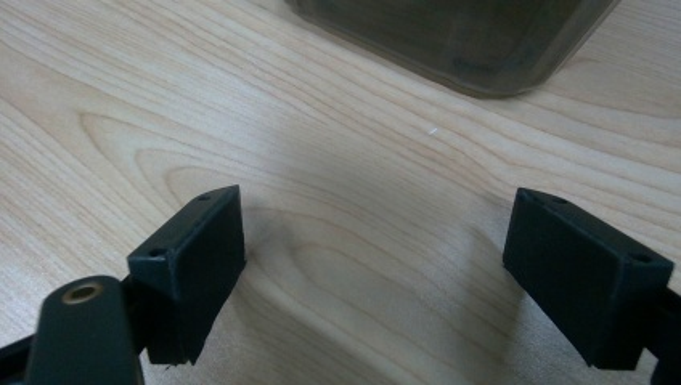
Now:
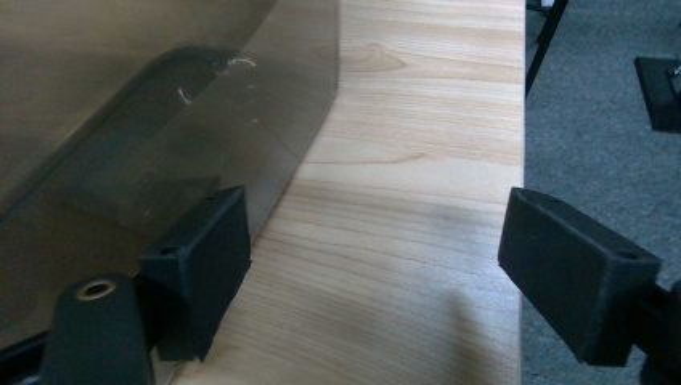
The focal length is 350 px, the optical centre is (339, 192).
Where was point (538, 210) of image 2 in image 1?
on the gripper
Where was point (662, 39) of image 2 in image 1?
out of view
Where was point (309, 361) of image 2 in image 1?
[663, 79]
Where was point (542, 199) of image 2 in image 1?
on the gripper
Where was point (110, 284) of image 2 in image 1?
on the gripper
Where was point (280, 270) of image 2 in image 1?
[620, 23]
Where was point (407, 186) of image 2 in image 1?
out of view
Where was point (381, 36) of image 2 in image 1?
out of view
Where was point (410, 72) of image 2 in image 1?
out of view
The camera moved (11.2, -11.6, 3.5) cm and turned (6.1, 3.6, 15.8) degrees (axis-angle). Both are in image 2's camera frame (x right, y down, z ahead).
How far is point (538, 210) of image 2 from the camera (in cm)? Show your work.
Same point in image 1: it moves with the camera, so can't triangulate
Estimated depth ≈ 8.2 cm
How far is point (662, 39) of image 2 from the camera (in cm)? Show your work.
Same point in image 1: out of view, so can't triangulate
Estimated depth ≈ 109.2 cm
